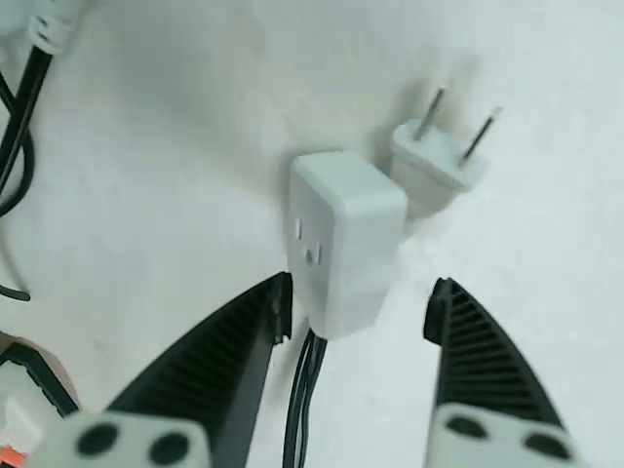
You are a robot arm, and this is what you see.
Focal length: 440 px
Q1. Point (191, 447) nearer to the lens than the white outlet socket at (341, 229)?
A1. yes

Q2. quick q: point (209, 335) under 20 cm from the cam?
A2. yes

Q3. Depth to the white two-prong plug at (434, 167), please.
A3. Estimated at 0.117 m.

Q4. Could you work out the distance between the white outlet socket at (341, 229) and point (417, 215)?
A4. I'd say 0.036 m.

